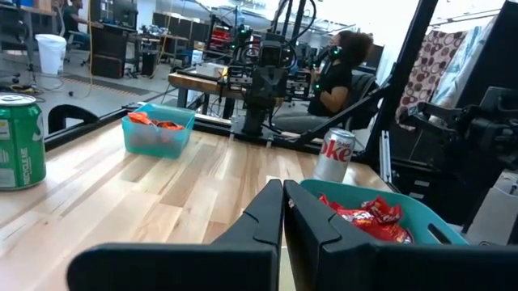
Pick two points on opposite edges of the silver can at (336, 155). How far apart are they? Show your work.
True size ~ 6.4 cm
Endpoints: (320, 151), (350, 160)
Apparent size = sqrt((350 - 320)**2 + (160 - 151)**2) = 31 px
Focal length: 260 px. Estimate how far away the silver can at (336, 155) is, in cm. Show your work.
Depth = focal length * true size / apparent size = 260 * 6.4 / 31 = 53.7 cm
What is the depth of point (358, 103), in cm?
73.1
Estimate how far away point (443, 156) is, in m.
0.805
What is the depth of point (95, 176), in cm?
43.4
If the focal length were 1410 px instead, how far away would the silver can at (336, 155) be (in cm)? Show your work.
Depth = focal length * true size / apparent size = 1410 * 6.4 / 31 = 291.1 cm
